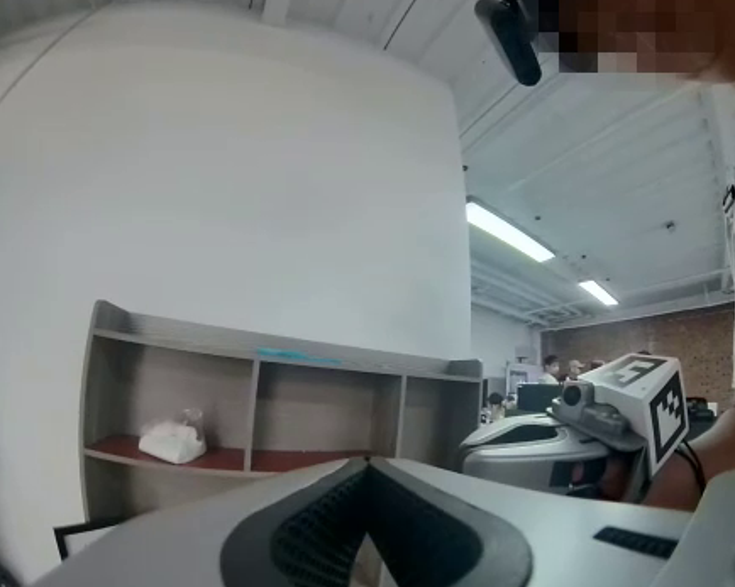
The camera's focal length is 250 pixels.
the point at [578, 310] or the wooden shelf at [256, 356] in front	The wooden shelf at [256, 356]
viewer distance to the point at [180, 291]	19.8 in
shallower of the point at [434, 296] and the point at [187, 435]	The point at [187, 435]
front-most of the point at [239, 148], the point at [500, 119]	The point at [239, 148]
